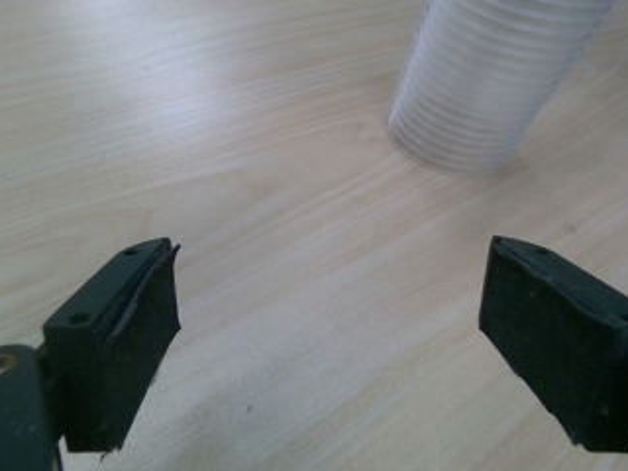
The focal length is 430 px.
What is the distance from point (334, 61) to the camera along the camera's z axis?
0.275 meters

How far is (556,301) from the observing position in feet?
0.258

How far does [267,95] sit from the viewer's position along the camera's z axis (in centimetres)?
24.2

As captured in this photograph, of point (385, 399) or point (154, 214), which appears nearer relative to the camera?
point (385, 399)

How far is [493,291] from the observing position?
97 millimetres

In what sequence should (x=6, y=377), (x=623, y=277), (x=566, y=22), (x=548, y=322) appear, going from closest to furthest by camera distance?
(x=6, y=377), (x=548, y=322), (x=566, y=22), (x=623, y=277)

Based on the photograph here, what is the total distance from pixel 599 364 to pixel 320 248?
122 millimetres

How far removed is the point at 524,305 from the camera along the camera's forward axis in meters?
0.087

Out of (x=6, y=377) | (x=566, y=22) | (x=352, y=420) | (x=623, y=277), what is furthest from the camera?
(x=623, y=277)

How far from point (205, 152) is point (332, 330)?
10.8 cm

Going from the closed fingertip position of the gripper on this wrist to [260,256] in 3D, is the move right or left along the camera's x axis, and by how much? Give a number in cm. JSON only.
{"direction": "left", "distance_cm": 2.5}

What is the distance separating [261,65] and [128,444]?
21.7cm

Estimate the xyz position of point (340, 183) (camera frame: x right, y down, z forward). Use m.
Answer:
(0.012, -0.025, 0.209)

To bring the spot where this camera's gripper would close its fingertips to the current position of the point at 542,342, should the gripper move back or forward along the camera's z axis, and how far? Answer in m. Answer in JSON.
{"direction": "back", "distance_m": 0.032}

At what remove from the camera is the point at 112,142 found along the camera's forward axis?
0.200m

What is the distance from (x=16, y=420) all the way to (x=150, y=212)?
137 mm

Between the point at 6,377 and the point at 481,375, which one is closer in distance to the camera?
the point at 6,377

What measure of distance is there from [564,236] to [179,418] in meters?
0.190

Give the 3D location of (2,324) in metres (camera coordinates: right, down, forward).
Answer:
(-0.108, 0.031, 0.140)

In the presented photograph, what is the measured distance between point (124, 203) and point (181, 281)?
48mm

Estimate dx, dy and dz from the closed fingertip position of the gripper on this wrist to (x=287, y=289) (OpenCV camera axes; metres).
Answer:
(-0.013, 0.014, 0.054)

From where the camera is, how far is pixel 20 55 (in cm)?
23.0

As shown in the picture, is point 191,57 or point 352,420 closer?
point 352,420

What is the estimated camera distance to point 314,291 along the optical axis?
0.556 feet

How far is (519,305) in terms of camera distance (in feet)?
0.290

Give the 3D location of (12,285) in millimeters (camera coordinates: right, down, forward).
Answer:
(-111, 18, 149)

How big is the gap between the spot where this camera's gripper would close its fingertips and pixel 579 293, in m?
0.058
